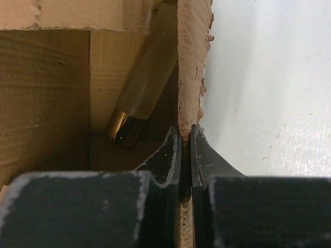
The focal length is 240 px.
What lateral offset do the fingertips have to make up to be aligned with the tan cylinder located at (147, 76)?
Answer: It's 4.2 centimetres to the left.
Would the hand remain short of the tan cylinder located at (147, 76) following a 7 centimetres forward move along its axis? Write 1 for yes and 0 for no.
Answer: 1
